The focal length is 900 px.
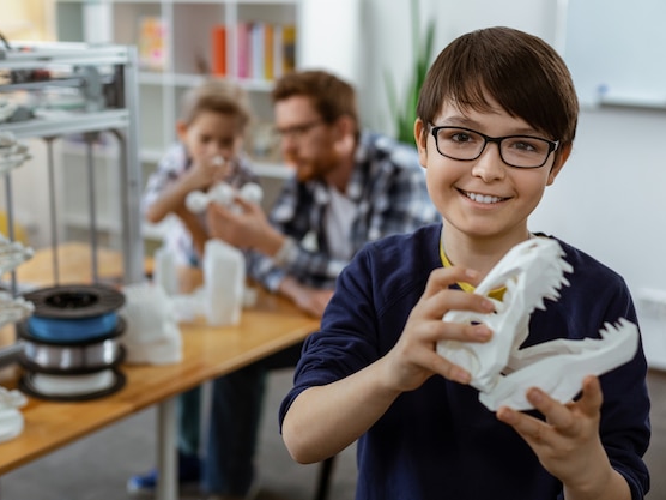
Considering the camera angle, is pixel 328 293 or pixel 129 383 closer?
pixel 129 383

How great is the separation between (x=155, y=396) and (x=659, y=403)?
0.84 m

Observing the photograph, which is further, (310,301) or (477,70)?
(310,301)

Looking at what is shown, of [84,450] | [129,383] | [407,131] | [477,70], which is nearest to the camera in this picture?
[477,70]

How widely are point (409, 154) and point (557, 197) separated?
41.6 inches

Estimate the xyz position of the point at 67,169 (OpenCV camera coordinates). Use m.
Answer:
(-1.43, -0.43, 4.83)

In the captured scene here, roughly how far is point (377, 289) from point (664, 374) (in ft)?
1.96

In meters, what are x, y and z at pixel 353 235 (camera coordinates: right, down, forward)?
(0.05, -0.04, 2.27)

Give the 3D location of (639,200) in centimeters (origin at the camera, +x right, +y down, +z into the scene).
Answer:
(50, -8, 148)

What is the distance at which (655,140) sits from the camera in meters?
1.79

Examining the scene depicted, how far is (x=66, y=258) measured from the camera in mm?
2345

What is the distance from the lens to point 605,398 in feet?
2.94

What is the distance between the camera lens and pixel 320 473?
2.28 m

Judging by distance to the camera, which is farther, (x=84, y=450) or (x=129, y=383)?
(x=84, y=450)

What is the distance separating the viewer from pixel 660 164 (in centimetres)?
139

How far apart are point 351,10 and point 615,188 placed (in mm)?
2200

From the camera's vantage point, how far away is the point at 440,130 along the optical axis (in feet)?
2.90

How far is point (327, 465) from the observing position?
2.25m

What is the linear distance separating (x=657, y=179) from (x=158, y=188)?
151 centimetres

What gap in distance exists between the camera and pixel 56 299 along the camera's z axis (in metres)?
1.61

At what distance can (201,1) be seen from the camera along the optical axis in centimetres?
417

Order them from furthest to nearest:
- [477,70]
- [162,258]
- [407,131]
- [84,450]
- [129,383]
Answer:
[407,131]
[84,450]
[162,258]
[129,383]
[477,70]

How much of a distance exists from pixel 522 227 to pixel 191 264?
169 cm
